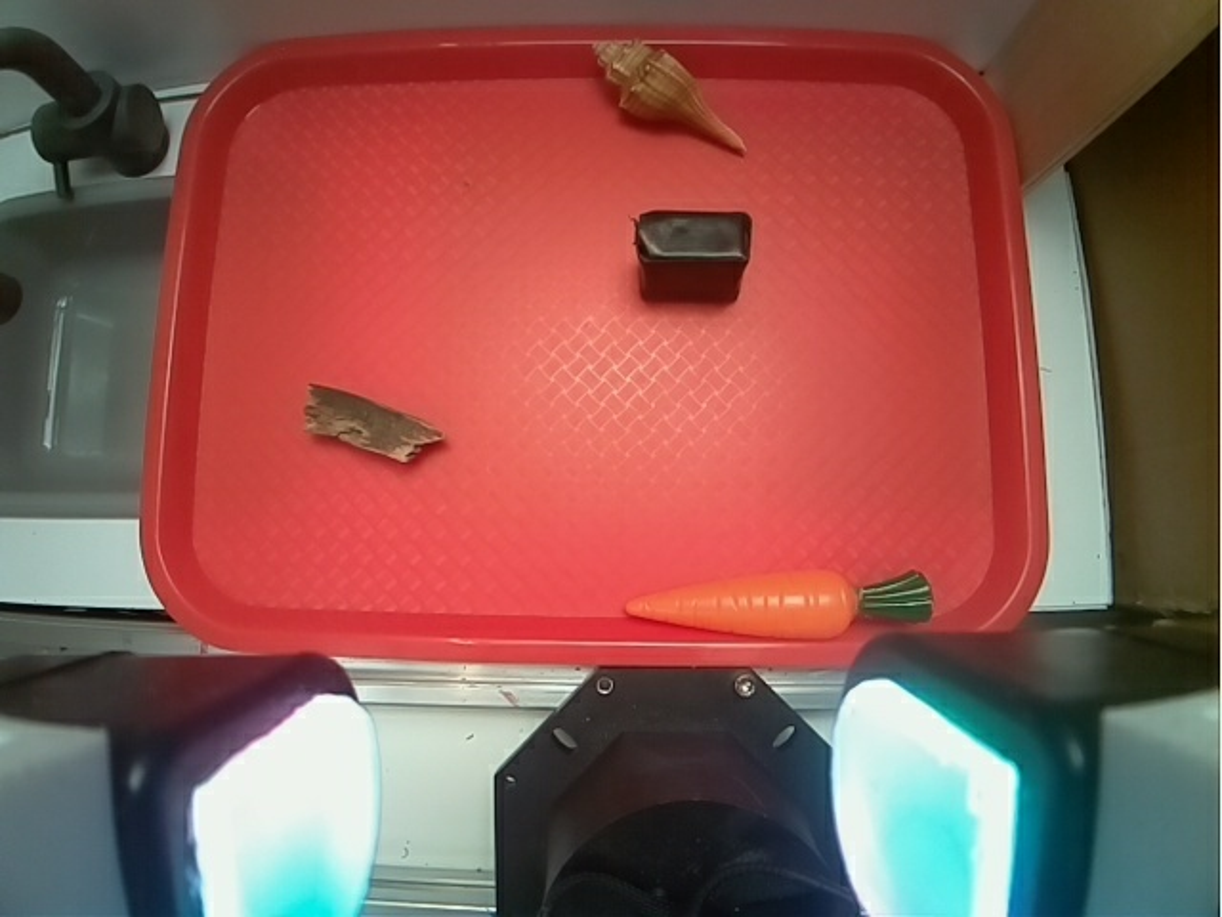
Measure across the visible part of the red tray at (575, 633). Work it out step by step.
Real size ~ 40.9 cm
Opposite edges: (157, 348), (1033, 348)
Apparent size = 1033 - 157 = 876 px
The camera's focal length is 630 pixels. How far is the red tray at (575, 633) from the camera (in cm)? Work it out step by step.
Distance from the camera = focal length * real size / apparent size = 630 * 40.9 / 876 = 29.4 cm
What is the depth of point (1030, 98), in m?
0.277
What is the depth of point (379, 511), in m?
0.292
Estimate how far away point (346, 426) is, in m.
0.283
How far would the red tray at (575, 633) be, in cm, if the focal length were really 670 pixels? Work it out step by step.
Distance from the camera = focal length * real size / apparent size = 670 * 40.9 / 876 = 31.3 cm
